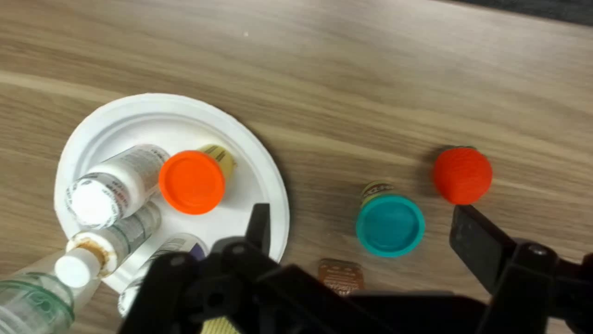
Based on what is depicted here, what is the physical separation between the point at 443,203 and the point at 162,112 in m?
0.257

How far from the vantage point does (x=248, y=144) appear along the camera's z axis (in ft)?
0.939

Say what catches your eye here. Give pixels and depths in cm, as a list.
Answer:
- white plate [274, 185]: 29.6 cm
- white bottle [121, 183]: 25.2 cm
- overexposed cap [93, 202]: 24.1 cm
- worktop [352, 61]: 27.7 cm

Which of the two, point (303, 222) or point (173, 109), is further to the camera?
point (303, 222)

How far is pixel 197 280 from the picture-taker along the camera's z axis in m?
0.105

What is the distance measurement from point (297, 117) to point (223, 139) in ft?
0.219

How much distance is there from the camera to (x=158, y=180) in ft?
0.949

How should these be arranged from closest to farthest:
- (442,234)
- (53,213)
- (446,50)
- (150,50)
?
(446,50), (150,50), (442,234), (53,213)

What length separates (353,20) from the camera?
0.268 m

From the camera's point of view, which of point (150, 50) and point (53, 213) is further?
point (53, 213)

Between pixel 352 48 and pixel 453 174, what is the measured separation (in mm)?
126

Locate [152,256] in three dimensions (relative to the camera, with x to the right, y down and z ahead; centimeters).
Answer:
(-13.0, 7.8, 30.4)

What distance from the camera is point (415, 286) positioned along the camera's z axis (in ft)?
1.097

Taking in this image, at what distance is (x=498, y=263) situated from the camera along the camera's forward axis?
12.5cm

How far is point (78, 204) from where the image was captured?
0.797ft

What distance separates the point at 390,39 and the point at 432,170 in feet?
0.381

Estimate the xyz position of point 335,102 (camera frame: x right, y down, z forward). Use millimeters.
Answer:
(32, -56, 288)

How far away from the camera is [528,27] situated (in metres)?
0.259
